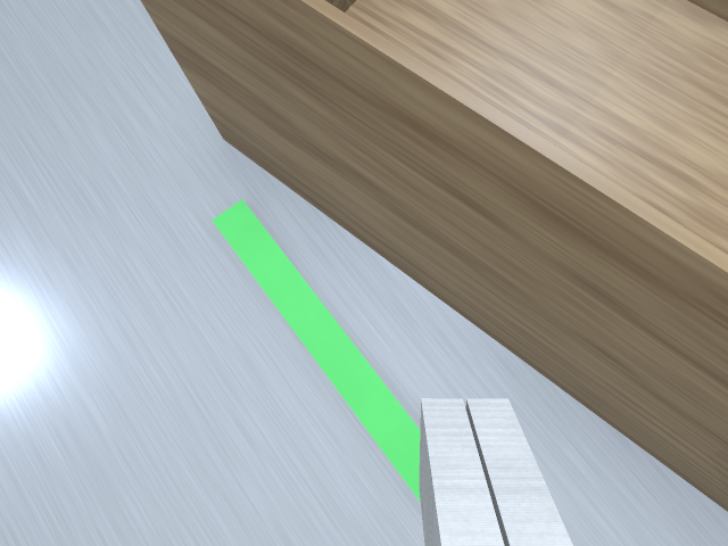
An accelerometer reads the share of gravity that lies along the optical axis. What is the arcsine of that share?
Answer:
74 deg
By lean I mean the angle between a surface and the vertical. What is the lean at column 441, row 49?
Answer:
90 deg
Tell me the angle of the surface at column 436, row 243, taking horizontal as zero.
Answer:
90 deg
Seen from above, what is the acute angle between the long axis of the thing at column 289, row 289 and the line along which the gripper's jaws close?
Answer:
52 deg
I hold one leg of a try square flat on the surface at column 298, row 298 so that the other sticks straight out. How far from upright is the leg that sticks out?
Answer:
0 deg
